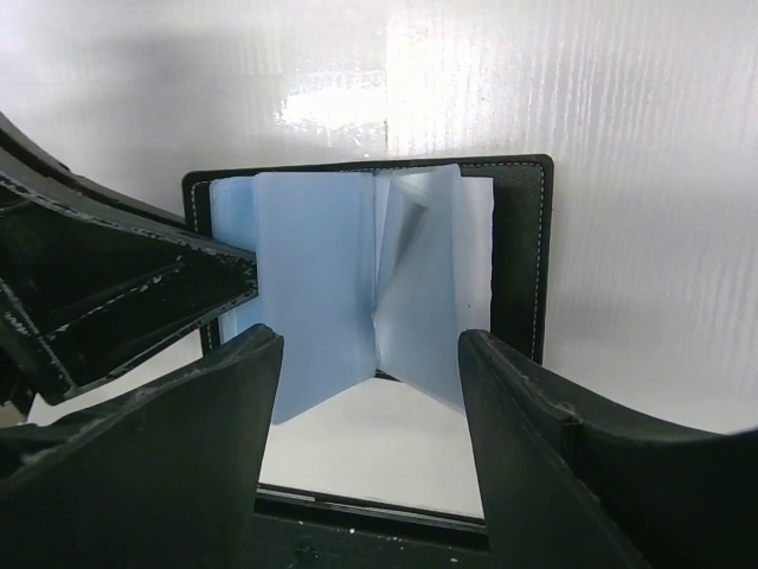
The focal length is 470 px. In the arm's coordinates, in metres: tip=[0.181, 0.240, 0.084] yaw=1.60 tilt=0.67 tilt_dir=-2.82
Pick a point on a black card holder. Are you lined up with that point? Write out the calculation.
Black card holder: pixel (522, 178)
Where the gripper would land if lowered vertically: (398, 295)
Offset right in the picture ≈ 0.049 m
Offset up in the picture ≈ 0.051 m
Picture right, in the arm's axes = (cos(yaw), sin(yaw)) = (cos(1.60), sin(1.60)) = (-0.029, 1.000)
Picture up, in the arm's axes = (-sin(yaw), cos(yaw)) = (-1.000, -0.029)
Move = offset right × picture right + offset up × picture up = 0.049 × (-0.029, 1.000) + 0.051 × (-1.000, -0.029) = (-0.052, 0.048) m
New position = tip + move = (0.181, 0.240) + (-0.052, 0.048) = (0.129, 0.288) m
Length of the move = √((-0.052)² + 0.048²) = 0.071 m
Lined up (within 0.02 m)? 0.071 ≥ 0.02, so no
